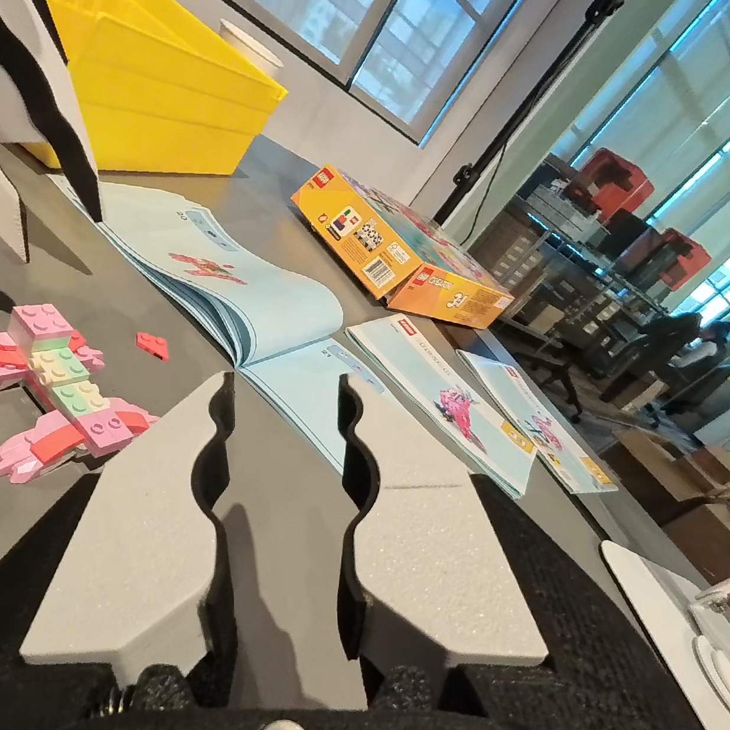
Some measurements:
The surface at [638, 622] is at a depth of 0.36m.
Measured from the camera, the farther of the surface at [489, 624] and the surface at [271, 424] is the surface at [271, 424].
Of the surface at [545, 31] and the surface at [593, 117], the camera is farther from the surface at [593, 117].
